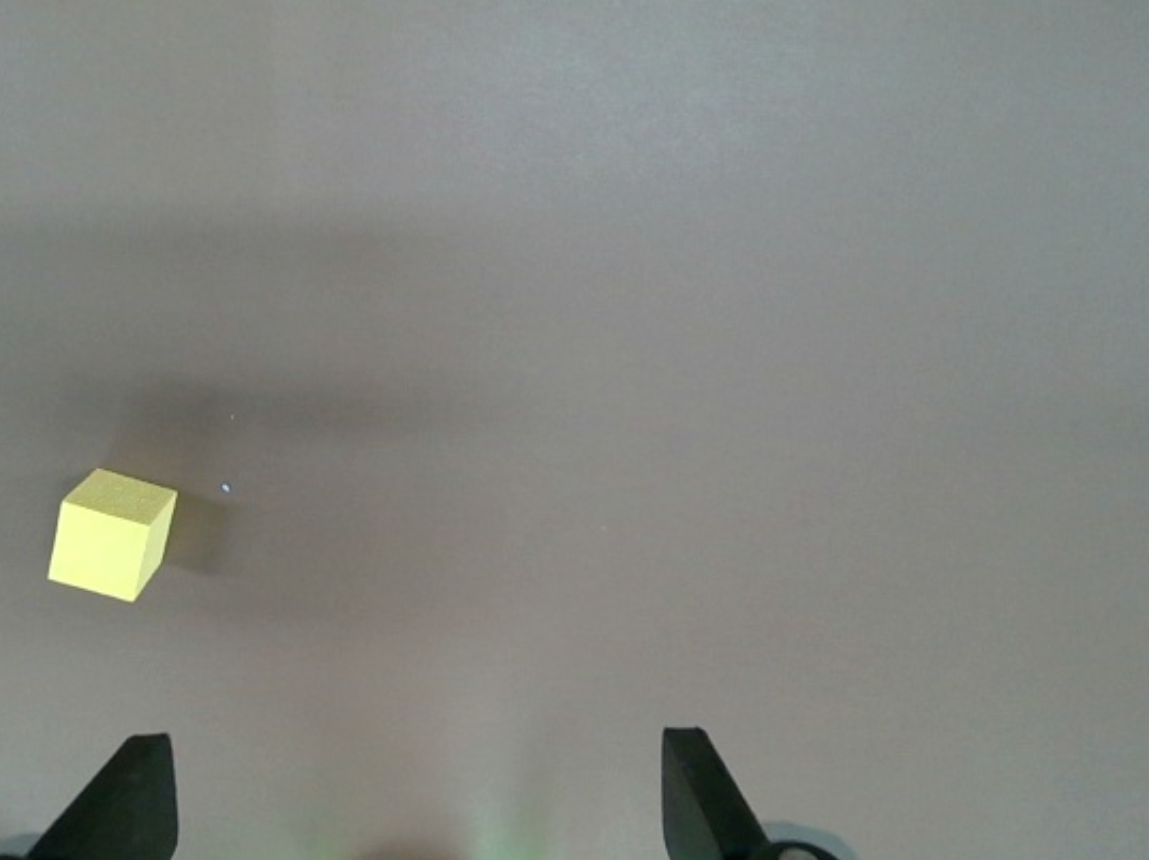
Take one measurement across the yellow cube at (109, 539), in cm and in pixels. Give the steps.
Real size: about 8.1 cm
Edges: (95, 592), (126, 479)
Apparent size = sqrt((126 - 95)^2 + (592 - 479)^2) = 117 px
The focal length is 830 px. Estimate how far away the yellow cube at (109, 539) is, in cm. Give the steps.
Distance = focal length * real size / apparent size = 830 * 8.1 / 117 = 57.5 cm
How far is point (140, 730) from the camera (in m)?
0.682
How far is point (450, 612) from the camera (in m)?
0.643
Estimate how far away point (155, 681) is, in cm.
66.4
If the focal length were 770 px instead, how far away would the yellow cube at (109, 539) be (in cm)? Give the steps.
Distance = focal length * real size / apparent size = 770 * 8.1 / 117 = 53.3 cm
